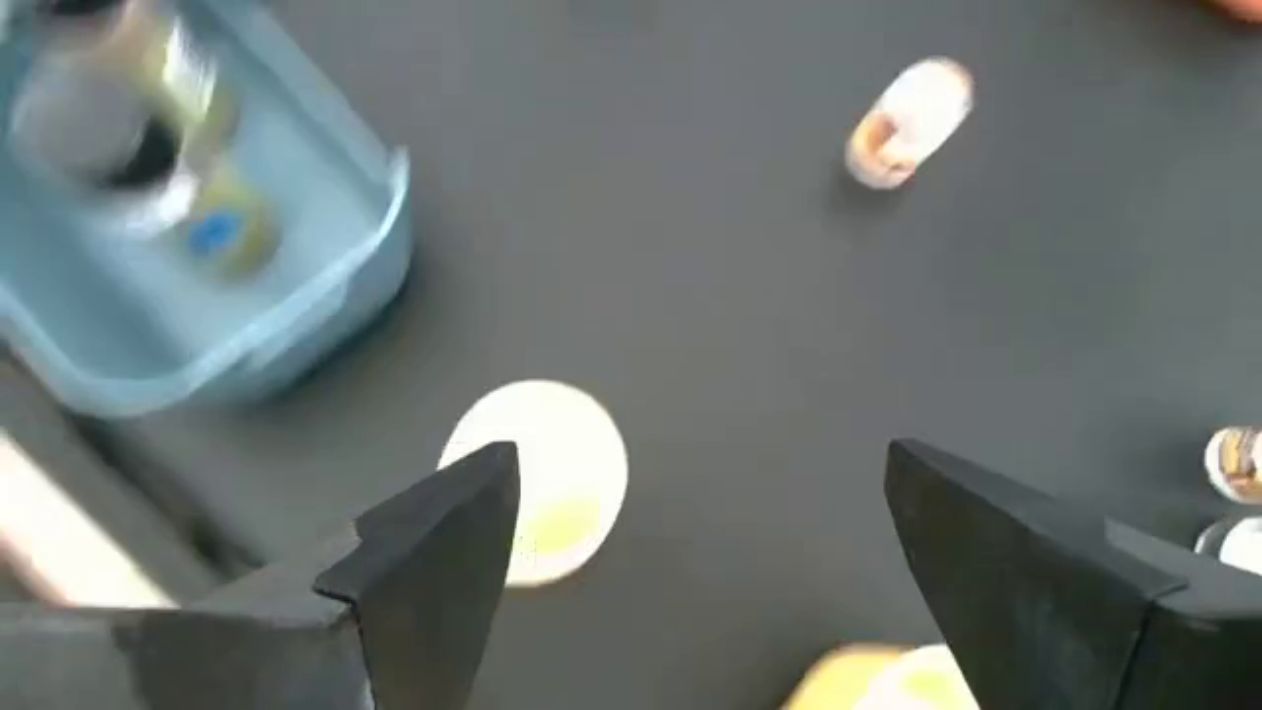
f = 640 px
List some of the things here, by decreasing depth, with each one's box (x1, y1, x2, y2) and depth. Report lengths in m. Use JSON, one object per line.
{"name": "white round lid", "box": [877, 57, 972, 162], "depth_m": 0.328}
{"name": "spice jar", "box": [846, 57, 972, 189], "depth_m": 0.327}
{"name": "yellow container", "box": [179, 164, 276, 278], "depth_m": 0.286}
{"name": "blue plastic bin", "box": [0, 0, 412, 418], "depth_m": 0.272}
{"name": "white round lid", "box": [10, 63, 152, 185], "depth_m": 0.229}

